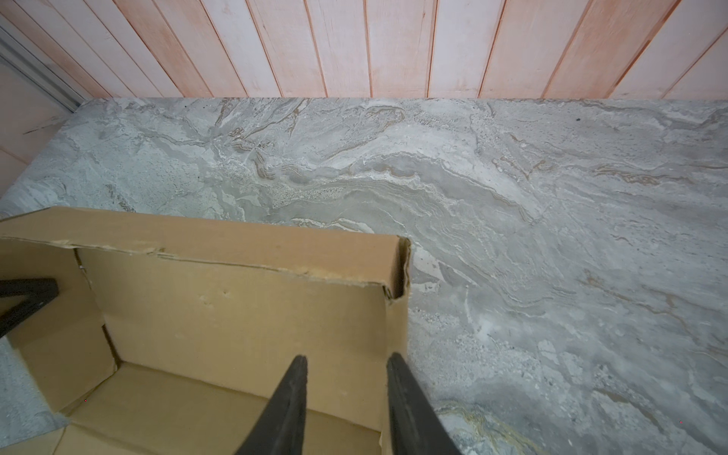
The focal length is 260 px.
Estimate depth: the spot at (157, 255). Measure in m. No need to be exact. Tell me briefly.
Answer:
The distance between the lens and the spot at (157, 255) is 0.14 meters.
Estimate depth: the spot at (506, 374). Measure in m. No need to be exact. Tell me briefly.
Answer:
The distance between the lens and the spot at (506, 374) is 0.20 meters.
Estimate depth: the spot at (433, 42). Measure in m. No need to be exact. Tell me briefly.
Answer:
The distance between the lens and the spot at (433, 42) is 0.29 meters.
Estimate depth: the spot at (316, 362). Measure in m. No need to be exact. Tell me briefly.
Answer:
The distance between the lens and the spot at (316, 362) is 0.19 meters.
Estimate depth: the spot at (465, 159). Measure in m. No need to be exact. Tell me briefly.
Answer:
The distance between the lens and the spot at (465, 159) is 0.29 meters.
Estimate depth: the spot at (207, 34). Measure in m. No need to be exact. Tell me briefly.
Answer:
The distance between the lens and the spot at (207, 34) is 0.35 meters.
